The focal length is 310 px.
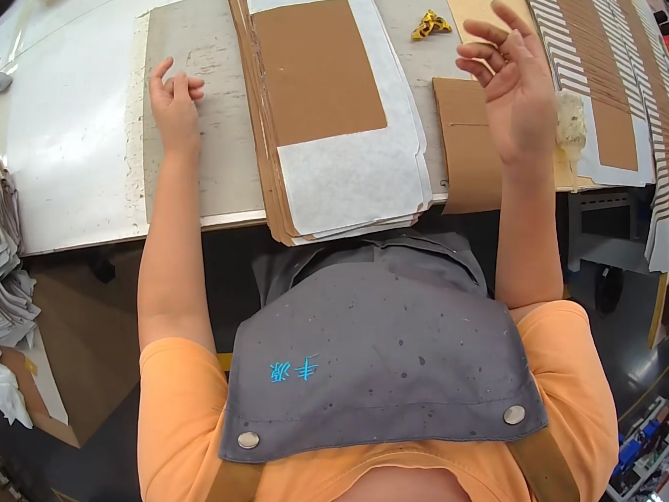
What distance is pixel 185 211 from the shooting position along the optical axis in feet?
1.059

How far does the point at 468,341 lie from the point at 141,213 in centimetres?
41.5

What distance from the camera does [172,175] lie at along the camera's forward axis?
1.003ft

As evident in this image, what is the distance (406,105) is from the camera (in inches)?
13.75

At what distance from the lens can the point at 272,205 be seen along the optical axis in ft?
1.177

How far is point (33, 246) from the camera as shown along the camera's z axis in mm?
341

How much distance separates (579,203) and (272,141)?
1.454 m

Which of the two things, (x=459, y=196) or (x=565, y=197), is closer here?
(x=459, y=196)

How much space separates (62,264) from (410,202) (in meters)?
0.777

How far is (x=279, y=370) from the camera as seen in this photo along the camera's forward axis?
22.1cm

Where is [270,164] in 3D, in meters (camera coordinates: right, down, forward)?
(-0.076, -0.104, 0.351)

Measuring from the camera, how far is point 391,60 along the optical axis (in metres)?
0.338

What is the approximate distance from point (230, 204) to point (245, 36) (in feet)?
0.763

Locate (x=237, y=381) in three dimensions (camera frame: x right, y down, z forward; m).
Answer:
(-0.075, 0.106, 0.221)

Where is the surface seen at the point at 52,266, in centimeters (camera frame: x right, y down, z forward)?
(-67.4, 5.3, 50.0)

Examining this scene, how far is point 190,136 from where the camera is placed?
1.006 ft

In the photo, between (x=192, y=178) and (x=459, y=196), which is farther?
(x=459, y=196)

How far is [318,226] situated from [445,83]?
266mm

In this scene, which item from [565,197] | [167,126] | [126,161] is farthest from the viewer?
[565,197]

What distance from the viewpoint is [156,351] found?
9.18 inches

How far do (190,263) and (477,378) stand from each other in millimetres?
308

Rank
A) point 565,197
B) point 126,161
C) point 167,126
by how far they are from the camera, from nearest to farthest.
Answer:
point 167,126 → point 126,161 → point 565,197

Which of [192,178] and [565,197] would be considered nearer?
[192,178]
